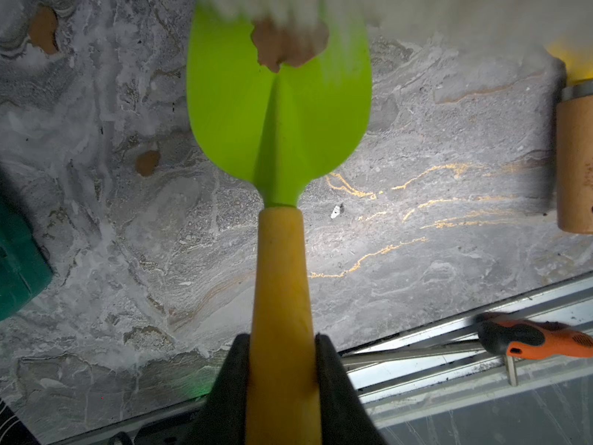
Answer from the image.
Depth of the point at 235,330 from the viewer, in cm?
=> about 24.1 centimeters
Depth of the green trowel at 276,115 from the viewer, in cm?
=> about 9.5 centimeters
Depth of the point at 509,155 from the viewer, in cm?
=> about 18.4 centimeters
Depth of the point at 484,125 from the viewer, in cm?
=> about 17.8 centimeters
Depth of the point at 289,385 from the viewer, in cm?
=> about 7.1 centimeters
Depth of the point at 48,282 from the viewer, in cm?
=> about 22.2 centimeters
